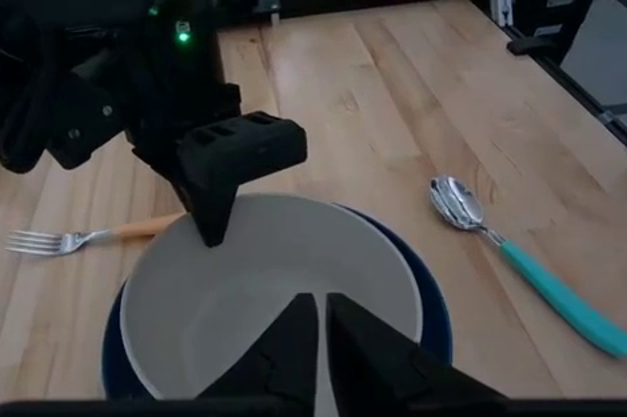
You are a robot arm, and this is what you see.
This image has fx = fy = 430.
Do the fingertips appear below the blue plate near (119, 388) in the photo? No.
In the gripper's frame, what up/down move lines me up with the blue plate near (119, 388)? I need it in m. 0.091 metres down.
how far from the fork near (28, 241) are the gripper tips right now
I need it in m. 0.357 metres.
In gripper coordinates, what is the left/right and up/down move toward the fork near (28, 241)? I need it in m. 0.237 metres left; 0.071 metres down.
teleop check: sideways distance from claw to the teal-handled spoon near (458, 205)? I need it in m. 0.134 metres right.
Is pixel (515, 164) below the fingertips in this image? No.
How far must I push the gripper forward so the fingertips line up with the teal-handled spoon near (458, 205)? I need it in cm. 25.5 centimetres.
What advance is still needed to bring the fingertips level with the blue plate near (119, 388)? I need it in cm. 8.8 centimetres.
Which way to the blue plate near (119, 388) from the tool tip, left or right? Left.
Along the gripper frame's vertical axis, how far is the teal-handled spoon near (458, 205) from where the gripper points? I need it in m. 0.038 metres down.
